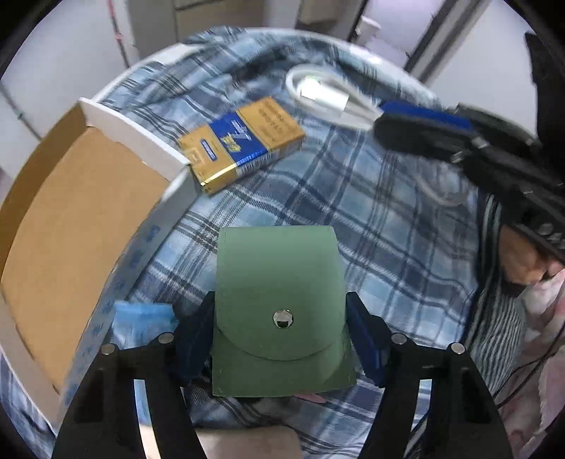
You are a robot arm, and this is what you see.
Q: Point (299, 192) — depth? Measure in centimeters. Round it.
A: Roughly 16 cm
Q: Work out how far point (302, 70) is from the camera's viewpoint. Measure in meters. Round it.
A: Roughly 0.09 m
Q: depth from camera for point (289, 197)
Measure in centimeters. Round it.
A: Roughly 16 cm
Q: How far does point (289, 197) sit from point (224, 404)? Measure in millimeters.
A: Roughly 156 mm
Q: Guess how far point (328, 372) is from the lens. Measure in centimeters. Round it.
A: Roughly 9 cm
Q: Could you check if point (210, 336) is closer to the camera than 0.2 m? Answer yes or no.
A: Yes
